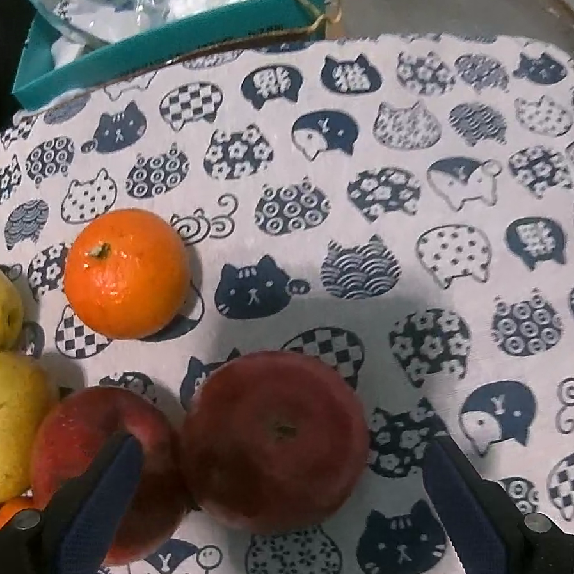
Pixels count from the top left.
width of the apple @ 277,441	6.7cm
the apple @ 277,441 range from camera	12.1cm
